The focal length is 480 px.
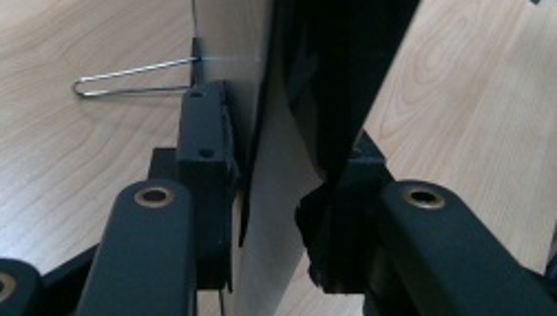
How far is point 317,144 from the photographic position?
0.229ft

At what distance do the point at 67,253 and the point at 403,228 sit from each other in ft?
0.611

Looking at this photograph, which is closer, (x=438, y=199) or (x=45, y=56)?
(x=438, y=199)

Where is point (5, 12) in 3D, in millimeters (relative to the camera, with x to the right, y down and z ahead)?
(-164, -87, 263)

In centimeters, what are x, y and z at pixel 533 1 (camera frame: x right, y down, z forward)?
(26.6, -16.6, 53.2)

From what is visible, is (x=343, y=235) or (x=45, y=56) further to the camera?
(x=45, y=56)

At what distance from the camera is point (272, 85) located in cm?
6.1

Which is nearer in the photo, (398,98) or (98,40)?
(98,40)

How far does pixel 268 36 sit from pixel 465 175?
321mm

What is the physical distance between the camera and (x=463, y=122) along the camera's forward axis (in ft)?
1.242

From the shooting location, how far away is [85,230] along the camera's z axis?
0.223 m

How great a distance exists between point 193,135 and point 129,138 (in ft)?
0.587

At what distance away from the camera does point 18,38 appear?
25.8 centimetres

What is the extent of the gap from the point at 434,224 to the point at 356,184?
0.014 m

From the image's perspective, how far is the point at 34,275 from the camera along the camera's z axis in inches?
2.36

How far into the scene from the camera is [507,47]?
0.460 metres

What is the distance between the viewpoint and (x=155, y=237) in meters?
0.067

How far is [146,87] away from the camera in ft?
0.911

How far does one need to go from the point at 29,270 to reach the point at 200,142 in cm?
3.8

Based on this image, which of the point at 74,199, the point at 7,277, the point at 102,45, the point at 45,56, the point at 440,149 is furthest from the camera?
the point at 440,149

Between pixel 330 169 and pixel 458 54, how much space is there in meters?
0.389

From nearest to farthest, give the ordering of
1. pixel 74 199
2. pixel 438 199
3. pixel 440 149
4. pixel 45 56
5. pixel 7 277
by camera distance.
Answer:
pixel 7 277, pixel 438 199, pixel 74 199, pixel 45 56, pixel 440 149

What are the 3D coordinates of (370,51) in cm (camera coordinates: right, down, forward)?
(1.0, -1.2, 5.5)
